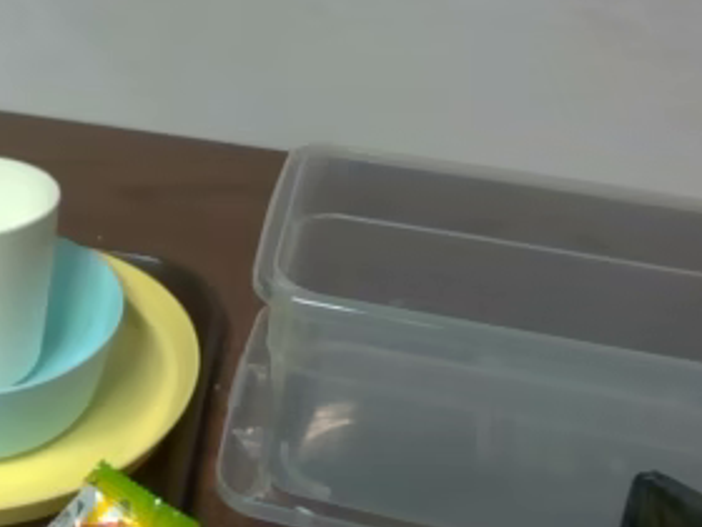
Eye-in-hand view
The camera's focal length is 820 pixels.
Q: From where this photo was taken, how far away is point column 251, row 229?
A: 49.8 cm
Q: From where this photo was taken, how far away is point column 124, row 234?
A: 47.0 cm
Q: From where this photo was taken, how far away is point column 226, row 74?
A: 57.8 cm
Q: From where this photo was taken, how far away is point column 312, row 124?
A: 59.5 cm
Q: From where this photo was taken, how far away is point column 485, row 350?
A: 26.6 cm
